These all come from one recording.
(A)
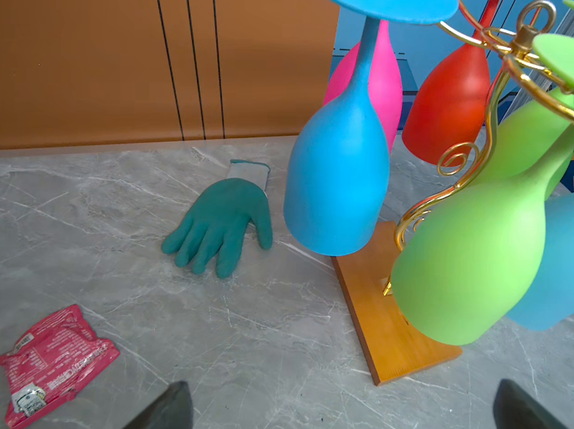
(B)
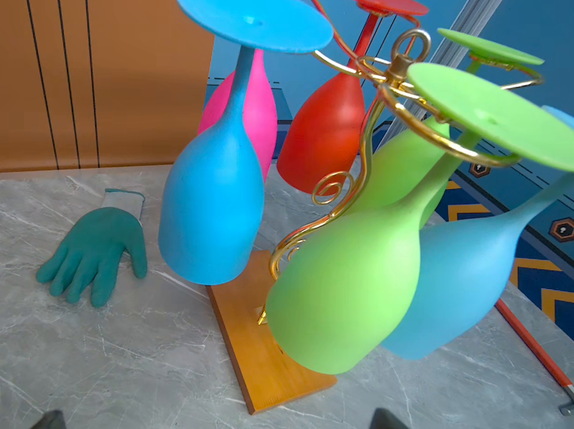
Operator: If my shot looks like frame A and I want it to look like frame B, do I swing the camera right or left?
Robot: right
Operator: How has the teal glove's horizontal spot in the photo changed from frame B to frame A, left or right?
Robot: right
